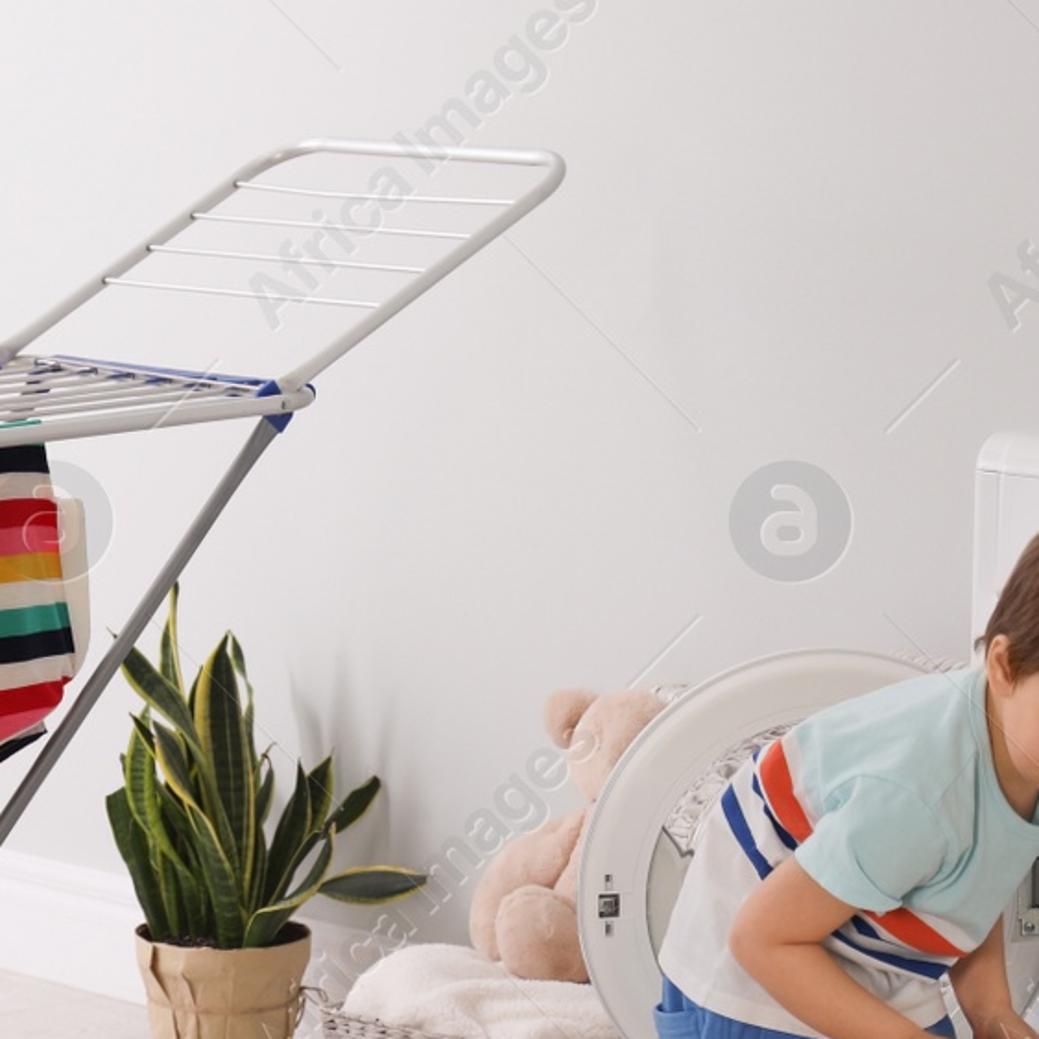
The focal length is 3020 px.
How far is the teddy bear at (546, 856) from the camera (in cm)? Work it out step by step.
Endpoints: (596, 693), (517, 975)
Actual span: about 30.5 cm
Apparent span = sqrt((596 - 517)^2 + (975 - 693)^2) = 293 px
Depth = focal length * actual span / apparent span = 3020 * 30.5 / 293 = 314.4 cm
